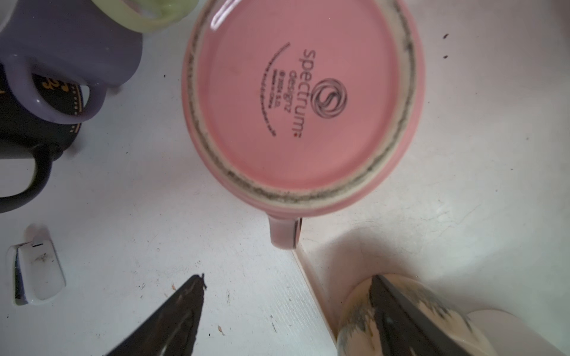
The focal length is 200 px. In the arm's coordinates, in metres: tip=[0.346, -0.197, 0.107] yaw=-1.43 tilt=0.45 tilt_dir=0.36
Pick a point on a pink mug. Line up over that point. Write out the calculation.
Pink mug: at (303, 77)
Going straight down, the gripper lands at: (294, 229)
Error right in the picture ≈ 0.009 m
Error up in the picture ≈ 0.083 m
Picture right, in the arm's axes = (cos(yaw), sin(yaw)) = (cos(-1.43), sin(-1.43)) = (0.140, -0.990)
Picture up, in the arm's axes = (-sin(yaw), cos(yaw)) = (0.990, 0.140)
Move = error right × picture right + error up × picture up = 0.009 × (0.140, -0.990) + 0.083 × (0.990, 0.140) = (0.083, 0.003) m
Goal = tip + move = (0.346, -0.197) + (0.083, 0.003) = (0.429, -0.194) m
Length of the move = √(0.083² + 0.003²) = 0.083 m
Lined up before moving (within 0.02 m)? 0.083 ≥ 0.02, so no
